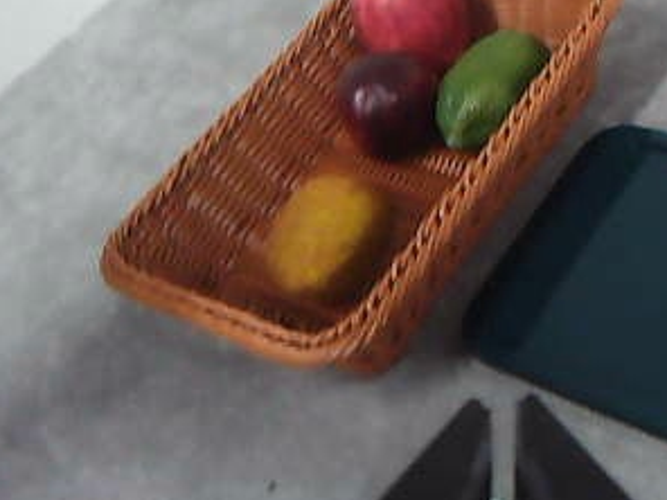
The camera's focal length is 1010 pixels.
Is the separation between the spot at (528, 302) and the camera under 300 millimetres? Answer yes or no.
No
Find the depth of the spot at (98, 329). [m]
0.625 metres
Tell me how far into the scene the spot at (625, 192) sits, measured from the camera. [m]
0.513 metres
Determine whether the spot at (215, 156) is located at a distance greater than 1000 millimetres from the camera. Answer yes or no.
No
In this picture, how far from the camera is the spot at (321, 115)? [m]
0.628 metres
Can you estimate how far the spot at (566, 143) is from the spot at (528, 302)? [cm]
11.4 centimetres
